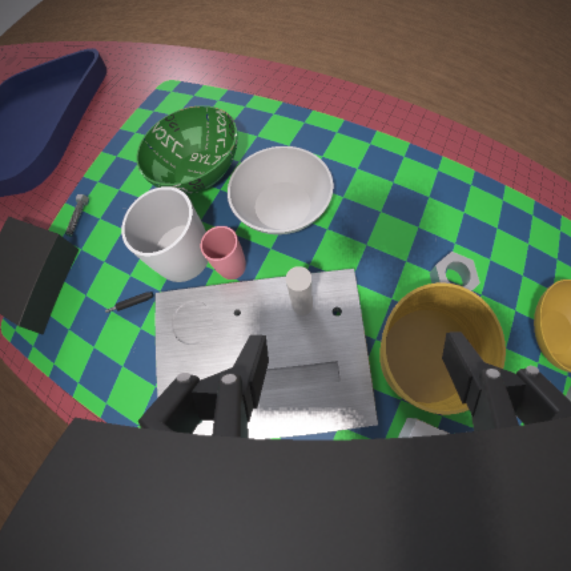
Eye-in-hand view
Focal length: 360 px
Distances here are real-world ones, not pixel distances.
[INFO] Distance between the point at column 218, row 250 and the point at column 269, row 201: 7 cm
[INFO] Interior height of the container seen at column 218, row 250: 5 cm
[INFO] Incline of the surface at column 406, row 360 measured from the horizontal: 0 degrees
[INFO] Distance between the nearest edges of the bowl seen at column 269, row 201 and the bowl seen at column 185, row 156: 1 cm
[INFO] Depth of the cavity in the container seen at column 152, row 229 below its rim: 6 cm
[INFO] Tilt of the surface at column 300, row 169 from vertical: 32 degrees
